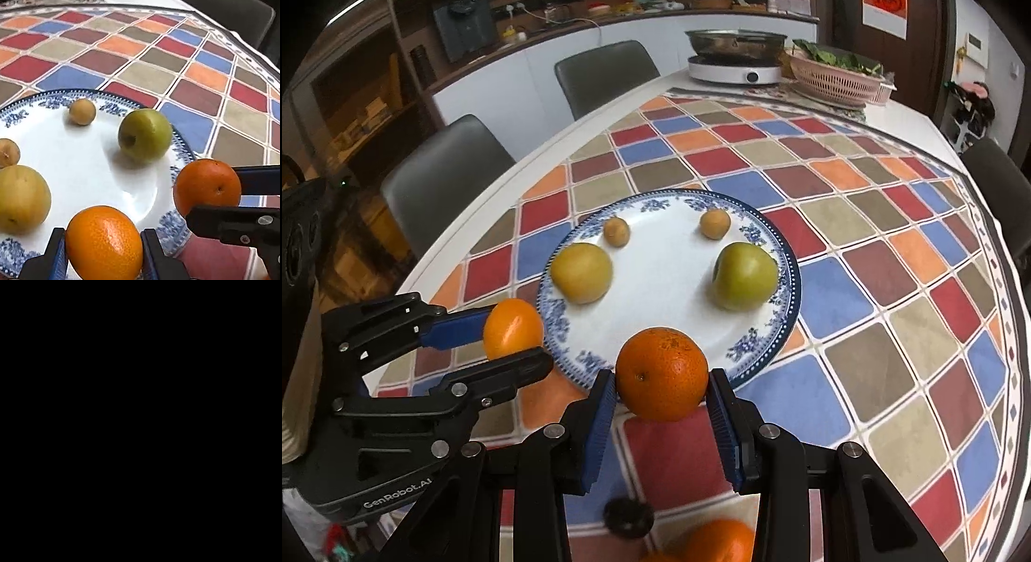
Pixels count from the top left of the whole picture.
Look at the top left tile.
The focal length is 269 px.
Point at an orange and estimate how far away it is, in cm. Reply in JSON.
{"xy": [105, 247], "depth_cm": 10.2}
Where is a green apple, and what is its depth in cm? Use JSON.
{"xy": [145, 135], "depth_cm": 22.2}
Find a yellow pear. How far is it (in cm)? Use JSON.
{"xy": [16, 199], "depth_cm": 16.7}
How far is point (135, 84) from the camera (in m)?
0.345
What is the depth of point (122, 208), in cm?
21.7
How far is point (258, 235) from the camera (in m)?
0.100
